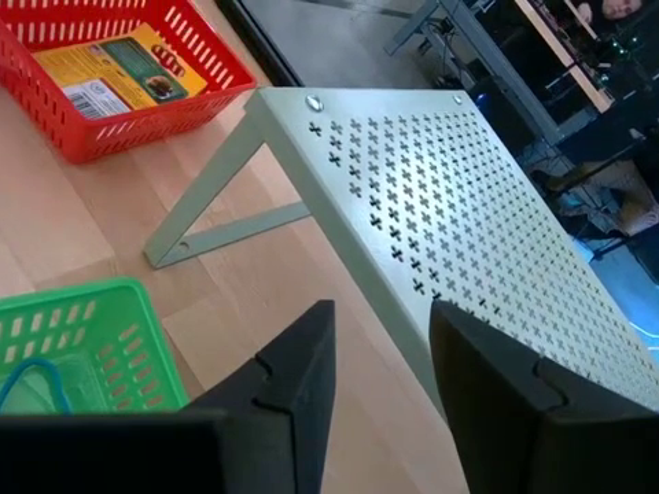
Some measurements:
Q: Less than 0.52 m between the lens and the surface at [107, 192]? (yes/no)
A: Yes
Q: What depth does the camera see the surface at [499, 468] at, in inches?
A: 2.8
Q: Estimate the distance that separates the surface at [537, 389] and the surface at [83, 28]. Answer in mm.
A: 384
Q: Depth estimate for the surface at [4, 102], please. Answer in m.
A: 0.281
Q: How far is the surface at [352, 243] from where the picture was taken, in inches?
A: 7.0
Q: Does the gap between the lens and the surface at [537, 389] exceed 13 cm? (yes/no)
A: No
